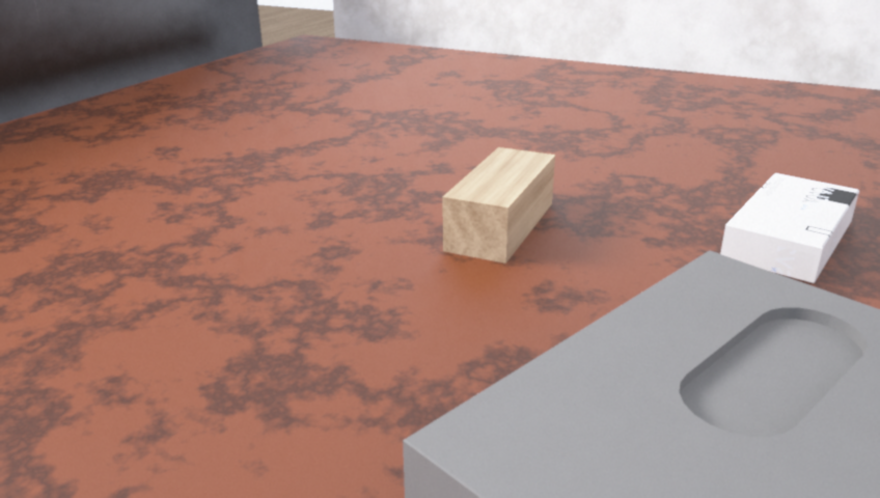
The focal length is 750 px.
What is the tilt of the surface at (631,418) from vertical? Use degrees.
Roughly 90 deg.

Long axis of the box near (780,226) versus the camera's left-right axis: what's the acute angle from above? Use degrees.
Roughly 53 deg.

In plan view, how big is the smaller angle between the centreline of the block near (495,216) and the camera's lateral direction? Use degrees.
Roughly 66 deg.

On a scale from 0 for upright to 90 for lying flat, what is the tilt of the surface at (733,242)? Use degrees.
Roughly 0 deg.

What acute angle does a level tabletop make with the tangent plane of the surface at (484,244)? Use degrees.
Roughly 90 deg.

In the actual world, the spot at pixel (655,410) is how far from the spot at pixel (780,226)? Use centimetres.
Roughly 18.2 cm.

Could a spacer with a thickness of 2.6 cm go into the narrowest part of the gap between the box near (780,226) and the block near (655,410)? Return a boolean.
True

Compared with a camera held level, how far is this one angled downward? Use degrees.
Roughly 26 deg.

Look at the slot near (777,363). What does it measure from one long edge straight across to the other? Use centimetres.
Roughly 3.6 cm.

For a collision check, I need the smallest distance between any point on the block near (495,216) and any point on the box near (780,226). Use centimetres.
Roughly 9.9 cm.

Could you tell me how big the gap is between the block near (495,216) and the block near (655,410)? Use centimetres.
Roughly 8.8 cm.

